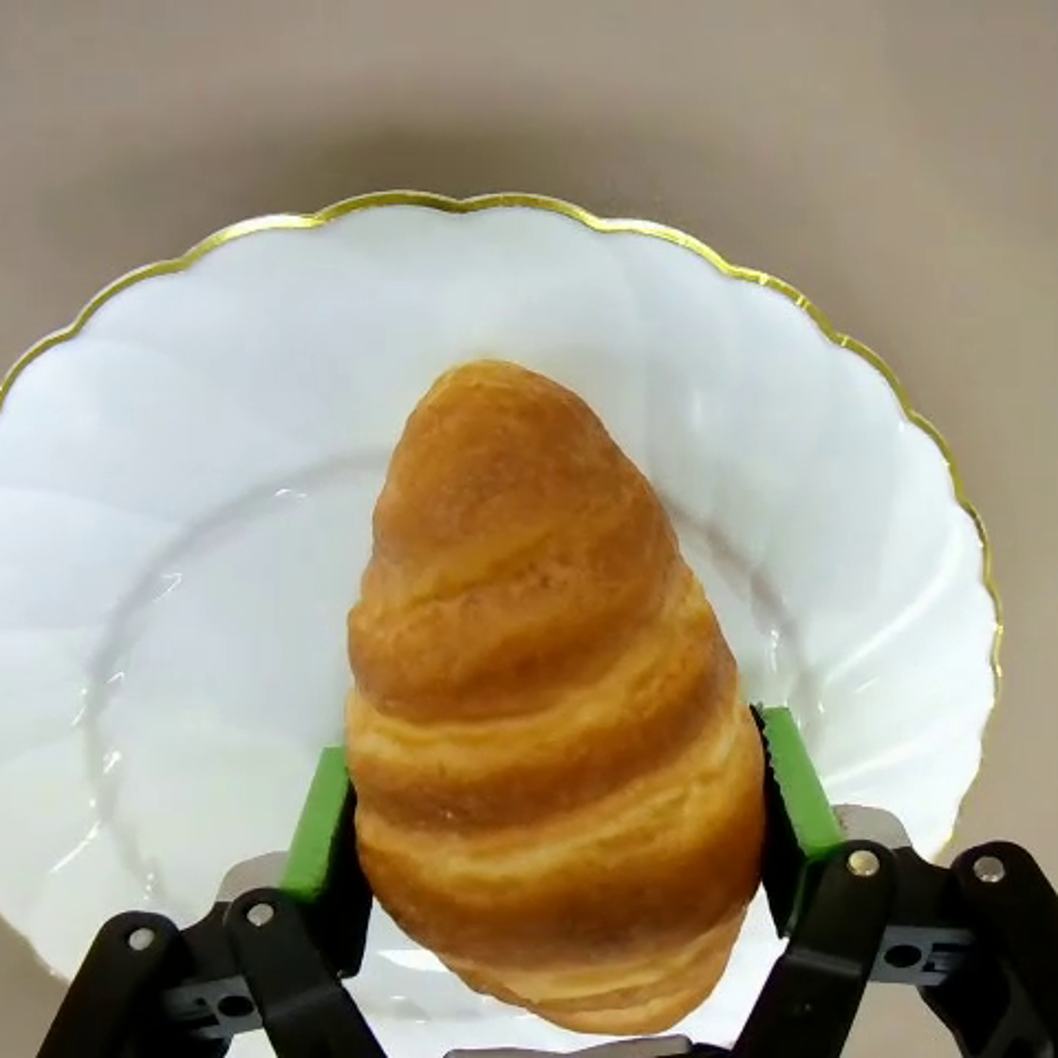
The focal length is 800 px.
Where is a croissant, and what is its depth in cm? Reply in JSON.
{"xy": [536, 664], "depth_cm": 10.0}
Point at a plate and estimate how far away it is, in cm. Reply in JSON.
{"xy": [120, 508], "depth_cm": 11.8}
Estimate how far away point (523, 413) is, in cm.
9.9
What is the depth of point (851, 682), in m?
0.141
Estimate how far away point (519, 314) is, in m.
0.110
